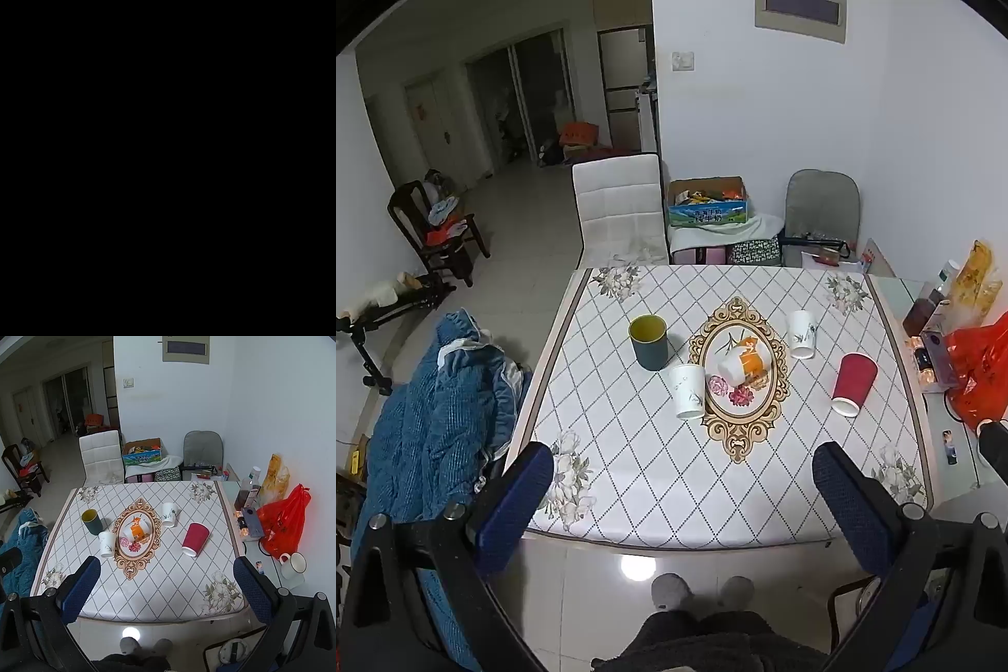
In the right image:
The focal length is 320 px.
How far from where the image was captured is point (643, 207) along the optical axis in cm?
137.2

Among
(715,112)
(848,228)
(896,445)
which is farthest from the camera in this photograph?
(848,228)

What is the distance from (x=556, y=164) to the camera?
143.20 inches

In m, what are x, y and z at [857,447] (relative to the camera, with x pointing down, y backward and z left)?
(0.215, -0.521, -0.364)

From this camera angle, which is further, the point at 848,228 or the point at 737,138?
the point at 848,228

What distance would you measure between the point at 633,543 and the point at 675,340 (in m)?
0.437

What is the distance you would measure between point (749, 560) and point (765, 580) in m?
0.107

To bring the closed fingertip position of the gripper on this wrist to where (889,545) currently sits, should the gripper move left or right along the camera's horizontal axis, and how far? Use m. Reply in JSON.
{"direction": "right", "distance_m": 0.053}

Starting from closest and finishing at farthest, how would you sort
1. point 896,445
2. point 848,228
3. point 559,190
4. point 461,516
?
point 461,516
point 896,445
point 848,228
point 559,190

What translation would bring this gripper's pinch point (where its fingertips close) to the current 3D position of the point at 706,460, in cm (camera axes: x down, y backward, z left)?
(18.3, -40.7, -5.7)

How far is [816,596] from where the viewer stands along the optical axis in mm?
809

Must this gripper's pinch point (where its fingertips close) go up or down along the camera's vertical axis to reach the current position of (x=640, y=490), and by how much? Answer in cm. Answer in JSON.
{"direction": "down", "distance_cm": 22.9}

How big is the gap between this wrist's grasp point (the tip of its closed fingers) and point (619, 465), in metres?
0.464

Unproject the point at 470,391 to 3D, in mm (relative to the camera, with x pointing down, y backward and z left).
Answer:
(179, -907, 684)

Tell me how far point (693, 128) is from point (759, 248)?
0.632 m

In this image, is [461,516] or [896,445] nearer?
[461,516]

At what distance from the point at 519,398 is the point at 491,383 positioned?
12.4 cm

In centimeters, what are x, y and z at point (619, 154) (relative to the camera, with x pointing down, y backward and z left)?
(-218.8, -333.8, 63.4)

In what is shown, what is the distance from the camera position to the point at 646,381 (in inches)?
25.64

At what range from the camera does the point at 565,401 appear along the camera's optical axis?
2.065 ft

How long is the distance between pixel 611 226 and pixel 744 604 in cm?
168.7

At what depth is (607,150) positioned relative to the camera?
344.7 cm

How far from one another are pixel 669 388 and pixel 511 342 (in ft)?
4.750

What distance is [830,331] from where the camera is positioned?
2.326 ft

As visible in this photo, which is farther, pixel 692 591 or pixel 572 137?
pixel 572 137

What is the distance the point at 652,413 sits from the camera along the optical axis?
60.5 centimetres

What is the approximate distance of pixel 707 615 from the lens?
73.3 centimetres
